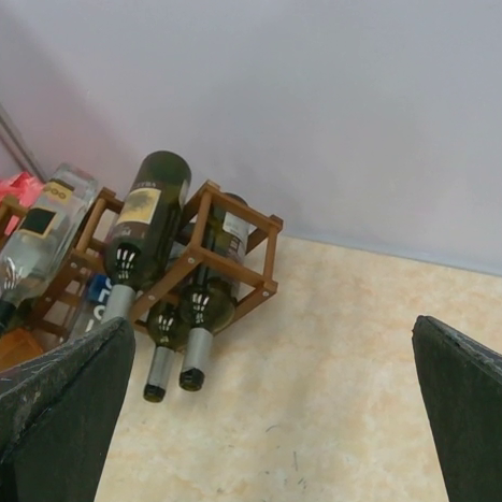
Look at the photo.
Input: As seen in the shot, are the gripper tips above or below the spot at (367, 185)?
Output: below
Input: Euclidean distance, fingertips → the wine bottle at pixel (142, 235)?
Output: about 43.5 centimetres
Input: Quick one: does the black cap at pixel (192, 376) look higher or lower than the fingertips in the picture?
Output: lower
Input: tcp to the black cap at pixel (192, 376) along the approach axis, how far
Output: about 15.8 centimetres
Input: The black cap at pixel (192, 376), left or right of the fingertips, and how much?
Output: left: 10.0 centimetres
